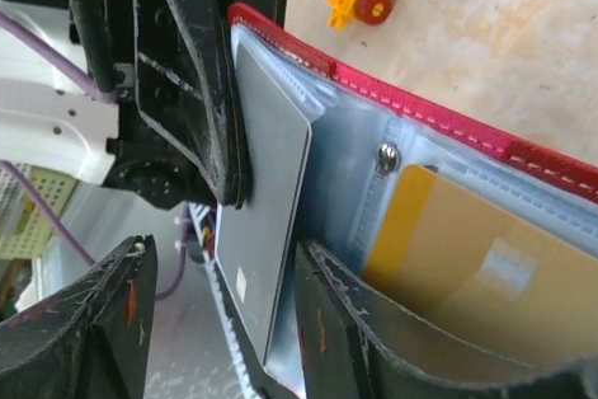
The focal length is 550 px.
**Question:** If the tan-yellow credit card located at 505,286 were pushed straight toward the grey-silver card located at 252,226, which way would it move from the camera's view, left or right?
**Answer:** left

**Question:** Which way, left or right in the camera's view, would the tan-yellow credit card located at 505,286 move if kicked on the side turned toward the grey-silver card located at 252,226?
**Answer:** right

